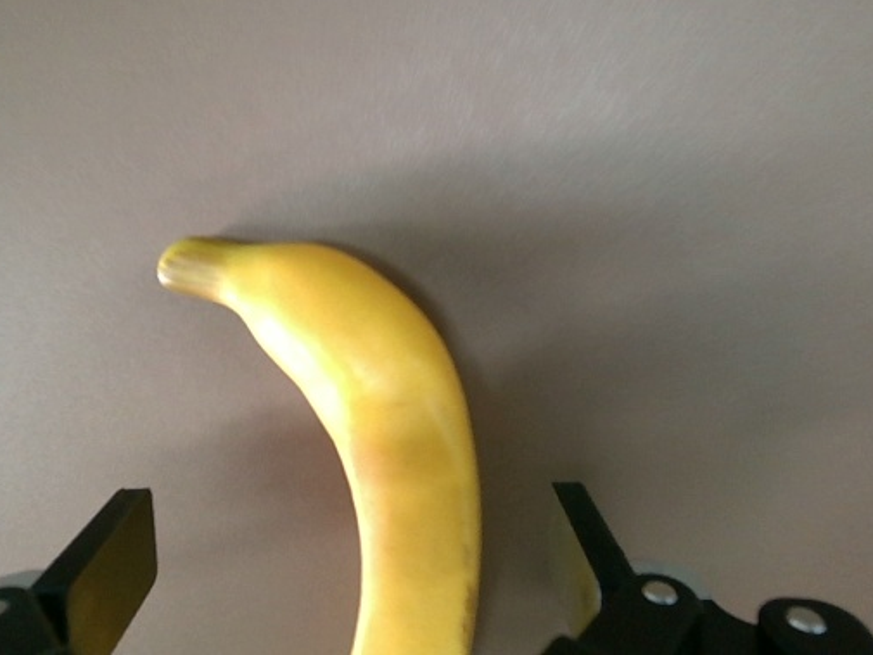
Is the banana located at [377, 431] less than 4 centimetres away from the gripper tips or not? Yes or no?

yes

